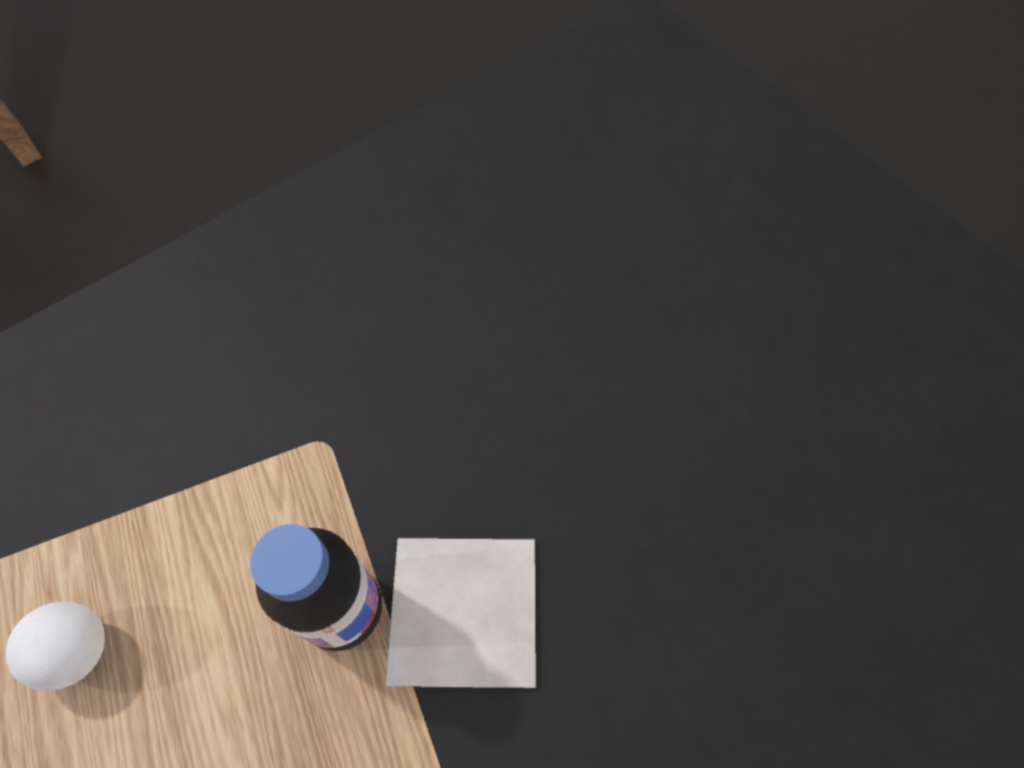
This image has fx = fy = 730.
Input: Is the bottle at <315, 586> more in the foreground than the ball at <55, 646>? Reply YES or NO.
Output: YES.
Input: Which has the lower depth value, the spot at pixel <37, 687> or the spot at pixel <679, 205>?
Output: I'd say the spot at pixel <37, 687>.
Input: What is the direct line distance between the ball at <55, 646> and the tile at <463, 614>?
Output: Roughly 20.1 cm in a straight line.
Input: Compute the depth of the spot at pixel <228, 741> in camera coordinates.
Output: 37.1 cm from the camera.
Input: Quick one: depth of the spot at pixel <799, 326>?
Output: Around 48.8 cm.
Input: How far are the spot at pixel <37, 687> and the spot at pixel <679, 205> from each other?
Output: I'd say 48.7 cm.
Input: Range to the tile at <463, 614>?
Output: I'd estimate 39.8 cm.
